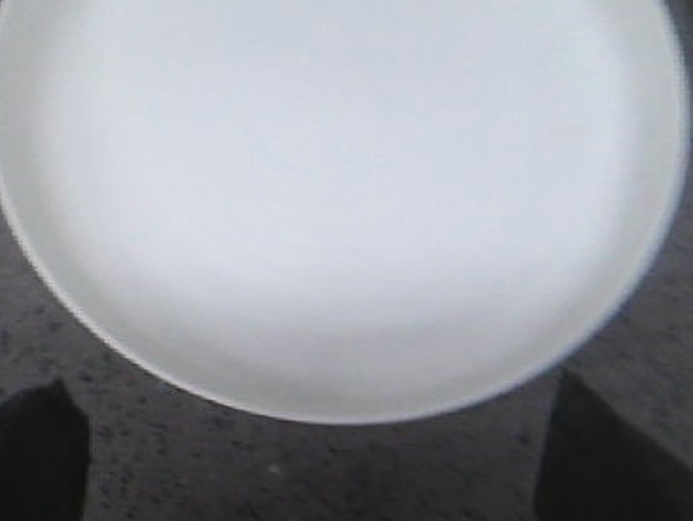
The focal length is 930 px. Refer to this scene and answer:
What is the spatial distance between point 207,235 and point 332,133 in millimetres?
47

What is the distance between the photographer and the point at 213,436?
23.6 cm

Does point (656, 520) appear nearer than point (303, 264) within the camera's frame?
Yes

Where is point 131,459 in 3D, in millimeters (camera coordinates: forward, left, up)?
(234, 54, -50)

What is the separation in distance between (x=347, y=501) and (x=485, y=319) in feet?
0.191

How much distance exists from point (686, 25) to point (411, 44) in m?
0.081

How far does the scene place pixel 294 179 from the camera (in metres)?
0.260

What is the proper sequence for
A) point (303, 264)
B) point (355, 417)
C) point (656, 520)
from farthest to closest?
1. point (303, 264)
2. point (355, 417)
3. point (656, 520)

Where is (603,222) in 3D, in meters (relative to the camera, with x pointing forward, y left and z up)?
(0.249, -0.068, 0.010)

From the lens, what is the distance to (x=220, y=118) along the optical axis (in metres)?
0.267

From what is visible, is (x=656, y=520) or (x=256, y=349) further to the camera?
(x=256, y=349)

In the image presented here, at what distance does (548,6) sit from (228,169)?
0.107m

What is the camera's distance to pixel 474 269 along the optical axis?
250 mm

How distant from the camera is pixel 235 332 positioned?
241mm

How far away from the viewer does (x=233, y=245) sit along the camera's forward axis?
0.829 feet

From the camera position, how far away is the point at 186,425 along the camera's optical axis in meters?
0.237

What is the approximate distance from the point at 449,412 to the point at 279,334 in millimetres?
48

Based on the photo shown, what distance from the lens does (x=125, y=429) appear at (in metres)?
0.237

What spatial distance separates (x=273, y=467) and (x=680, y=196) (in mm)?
133

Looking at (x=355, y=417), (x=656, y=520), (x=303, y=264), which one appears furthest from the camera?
(x=303, y=264)

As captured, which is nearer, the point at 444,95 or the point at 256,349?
the point at 256,349

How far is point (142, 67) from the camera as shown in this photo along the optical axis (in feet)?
0.892

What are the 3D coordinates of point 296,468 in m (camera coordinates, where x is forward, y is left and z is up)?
(0.233, 0.013, -0.052)
